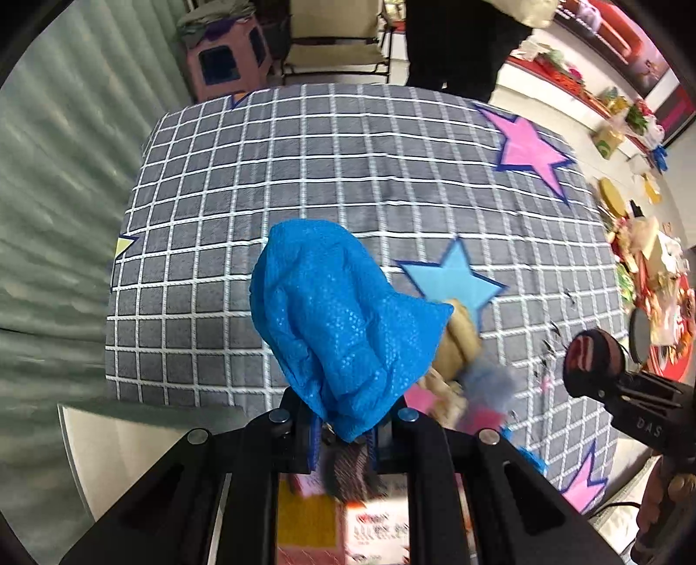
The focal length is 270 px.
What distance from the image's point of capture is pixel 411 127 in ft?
0.644

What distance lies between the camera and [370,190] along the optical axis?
166 millimetres

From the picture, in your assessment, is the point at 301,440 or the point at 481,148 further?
the point at 481,148

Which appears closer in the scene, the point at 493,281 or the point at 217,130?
the point at 493,281

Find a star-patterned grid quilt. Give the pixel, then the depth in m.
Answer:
(330,182), 0.166 m

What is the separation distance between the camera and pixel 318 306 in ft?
0.236

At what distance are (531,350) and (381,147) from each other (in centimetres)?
17.5

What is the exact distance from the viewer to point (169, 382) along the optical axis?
0.380ft

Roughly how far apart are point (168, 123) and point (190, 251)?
0.178 metres

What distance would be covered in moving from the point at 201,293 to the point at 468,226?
0.169 meters

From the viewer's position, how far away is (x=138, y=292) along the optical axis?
13.2cm

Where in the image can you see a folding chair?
(335, 51)

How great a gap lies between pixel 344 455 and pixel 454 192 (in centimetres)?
17.8

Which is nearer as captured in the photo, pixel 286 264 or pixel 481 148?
pixel 286 264

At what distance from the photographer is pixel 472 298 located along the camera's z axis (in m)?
0.144

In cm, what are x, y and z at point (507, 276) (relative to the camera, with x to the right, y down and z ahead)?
(10.3, -0.5, 15.1)

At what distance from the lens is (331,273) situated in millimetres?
79

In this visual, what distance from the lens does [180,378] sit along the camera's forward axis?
0.118 metres

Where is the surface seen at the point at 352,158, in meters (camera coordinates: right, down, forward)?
(0.003, -0.089, 0.176)
